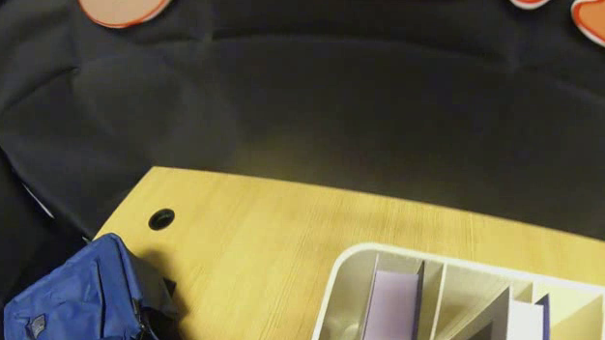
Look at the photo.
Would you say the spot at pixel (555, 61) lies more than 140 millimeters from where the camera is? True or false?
true
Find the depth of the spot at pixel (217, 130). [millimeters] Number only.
475
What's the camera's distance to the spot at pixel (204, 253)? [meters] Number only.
0.449
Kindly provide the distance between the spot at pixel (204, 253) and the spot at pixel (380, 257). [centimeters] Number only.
31.8
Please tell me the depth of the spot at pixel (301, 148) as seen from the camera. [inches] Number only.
18.6
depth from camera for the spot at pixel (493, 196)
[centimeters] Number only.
40.8
